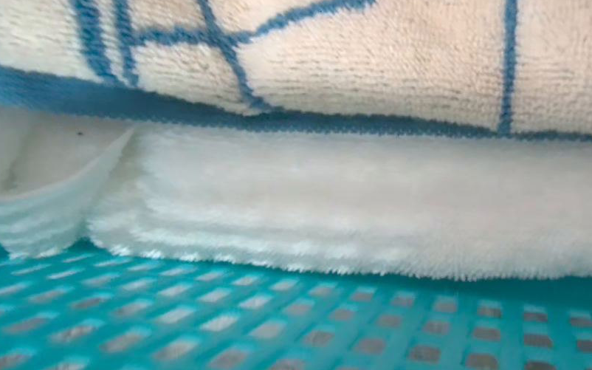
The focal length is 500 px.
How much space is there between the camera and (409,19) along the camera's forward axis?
3.81 inches

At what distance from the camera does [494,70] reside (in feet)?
0.300

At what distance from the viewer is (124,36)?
0.385 feet

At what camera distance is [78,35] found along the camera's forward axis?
0.391 ft

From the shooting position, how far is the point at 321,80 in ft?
0.347

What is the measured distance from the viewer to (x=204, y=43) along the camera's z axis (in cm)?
11.4
